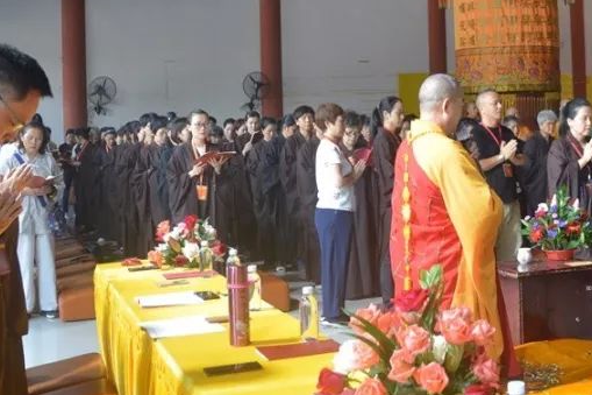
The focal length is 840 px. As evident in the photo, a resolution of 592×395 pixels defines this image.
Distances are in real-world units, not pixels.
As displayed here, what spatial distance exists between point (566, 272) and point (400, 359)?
251cm

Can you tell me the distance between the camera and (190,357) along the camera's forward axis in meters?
2.50

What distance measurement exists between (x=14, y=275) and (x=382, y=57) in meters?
10.5

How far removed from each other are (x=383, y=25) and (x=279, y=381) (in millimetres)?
11642

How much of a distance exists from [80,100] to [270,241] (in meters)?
4.14

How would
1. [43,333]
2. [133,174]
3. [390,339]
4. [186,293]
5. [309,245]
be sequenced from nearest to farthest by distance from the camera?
[390,339] → [186,293] → [43,333] → [309,245] → [133,174]

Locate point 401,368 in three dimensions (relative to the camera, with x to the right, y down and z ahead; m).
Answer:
(0.22, 0.35, 1.74)

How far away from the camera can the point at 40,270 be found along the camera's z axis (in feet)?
22.2

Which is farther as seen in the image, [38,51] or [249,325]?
[38,51]

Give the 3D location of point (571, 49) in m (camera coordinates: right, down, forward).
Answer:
(4.77, -2.54, 13.93)

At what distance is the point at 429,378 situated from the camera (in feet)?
5.63

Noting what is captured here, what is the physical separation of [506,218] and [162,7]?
8.21 meters

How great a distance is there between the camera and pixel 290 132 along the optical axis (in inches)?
351

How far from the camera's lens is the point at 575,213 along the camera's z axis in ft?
13.8

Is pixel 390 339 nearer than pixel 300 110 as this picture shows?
Yes

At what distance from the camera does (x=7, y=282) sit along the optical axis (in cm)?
329

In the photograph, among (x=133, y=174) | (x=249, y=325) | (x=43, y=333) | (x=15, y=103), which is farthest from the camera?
(x=133, y=174)

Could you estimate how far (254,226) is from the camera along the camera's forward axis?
9061mm

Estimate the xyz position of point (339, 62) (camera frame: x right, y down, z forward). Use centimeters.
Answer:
(68, -212, 1313)

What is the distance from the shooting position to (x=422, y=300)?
2050mm

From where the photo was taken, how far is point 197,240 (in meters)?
4.39

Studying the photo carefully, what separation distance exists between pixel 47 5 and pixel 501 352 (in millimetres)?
10557

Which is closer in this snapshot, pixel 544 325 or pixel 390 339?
pixel 390 339
